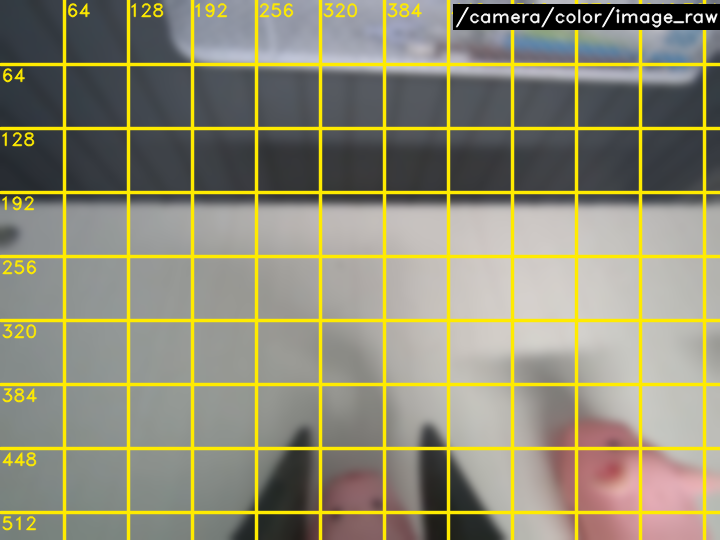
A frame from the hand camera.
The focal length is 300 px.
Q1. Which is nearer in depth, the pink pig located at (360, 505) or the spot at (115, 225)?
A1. pink pig located at (360, 505)

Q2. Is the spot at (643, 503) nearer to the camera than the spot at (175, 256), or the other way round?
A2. spot at (643, 503)

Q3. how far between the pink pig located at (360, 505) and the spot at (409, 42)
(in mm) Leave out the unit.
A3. 248

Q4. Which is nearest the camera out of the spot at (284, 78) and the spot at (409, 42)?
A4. spot at (409, 42)

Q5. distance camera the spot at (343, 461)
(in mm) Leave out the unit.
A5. 104

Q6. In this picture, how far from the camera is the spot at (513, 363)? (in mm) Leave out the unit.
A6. 122

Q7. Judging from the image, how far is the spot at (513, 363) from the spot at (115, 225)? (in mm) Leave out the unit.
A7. 185

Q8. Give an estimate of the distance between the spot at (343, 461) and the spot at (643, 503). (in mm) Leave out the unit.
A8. 87

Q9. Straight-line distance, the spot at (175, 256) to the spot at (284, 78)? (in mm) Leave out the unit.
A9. 280

